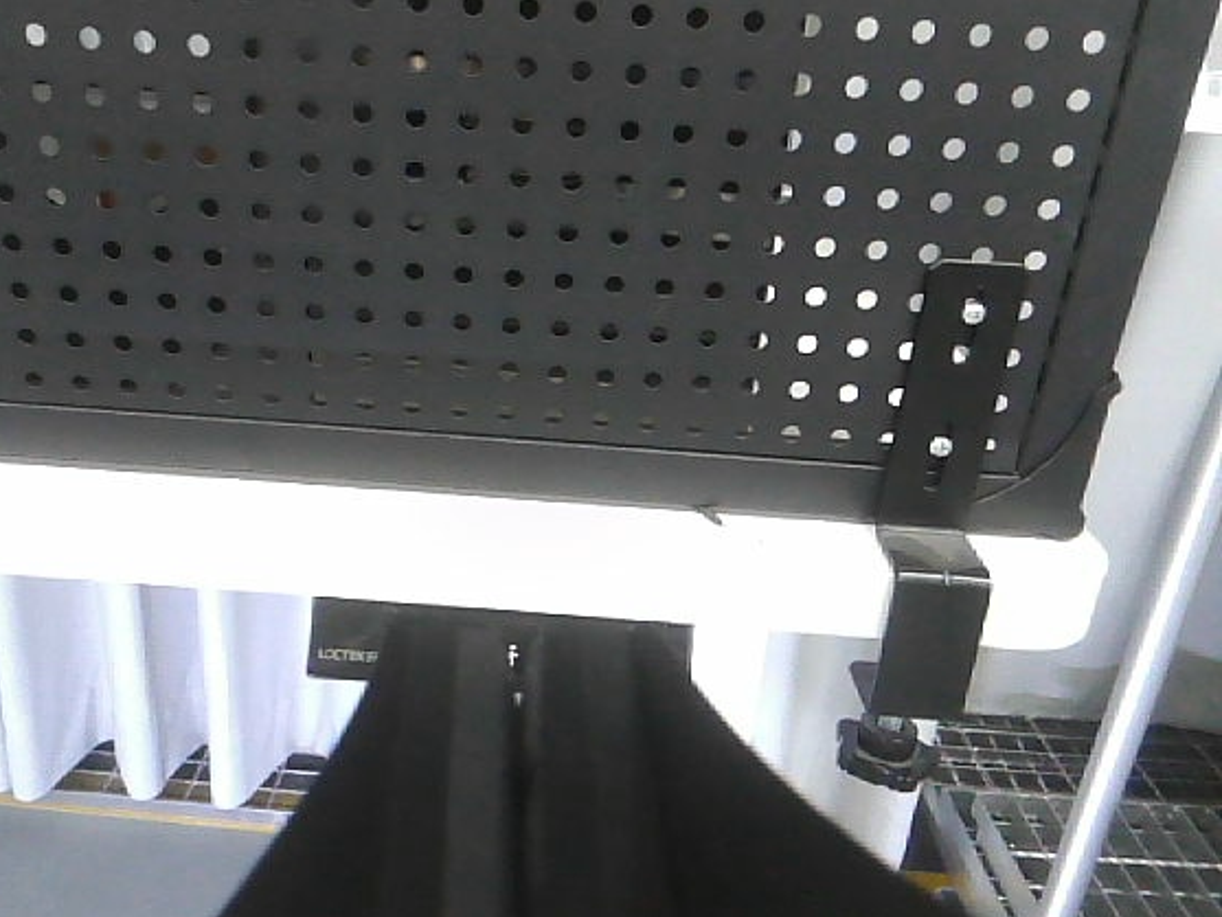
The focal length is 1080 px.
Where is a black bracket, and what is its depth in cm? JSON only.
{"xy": [942, 584], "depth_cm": 34.7}
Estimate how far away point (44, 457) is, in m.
0.385
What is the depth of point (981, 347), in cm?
34.5
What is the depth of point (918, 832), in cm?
133.1
